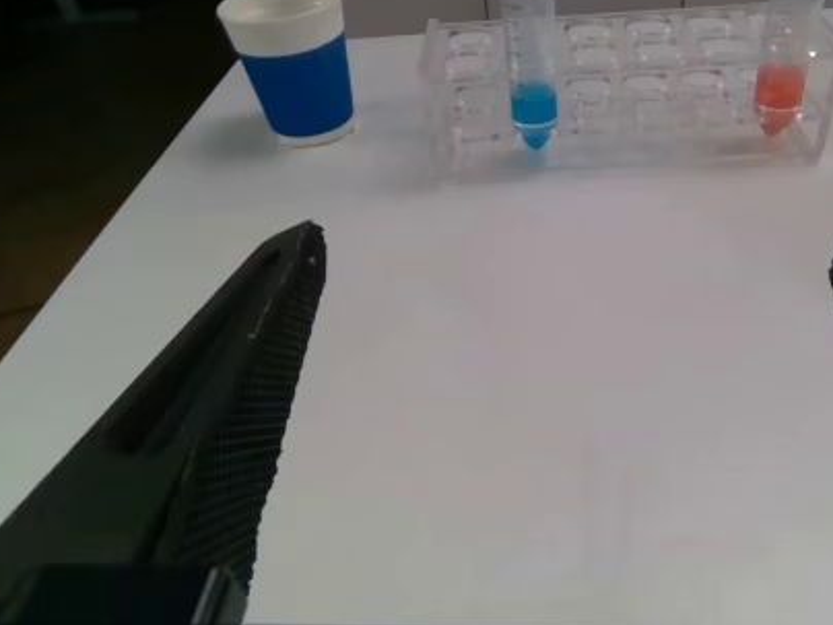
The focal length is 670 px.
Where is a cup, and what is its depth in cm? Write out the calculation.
Pixel: (306, 67)
Endpoints: (245, 68), (346, 57)
Apparent size = sqrt((346 - 245)**2 + (68 - 57)**2) = 102 px
True size ~ 6.3 cm
Distance = focal length * true size / apparent size = 670 * 6.3 / 102 = 41.4 cm
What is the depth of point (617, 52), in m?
0.394
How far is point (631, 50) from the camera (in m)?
0.395
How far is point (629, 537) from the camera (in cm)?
23.8
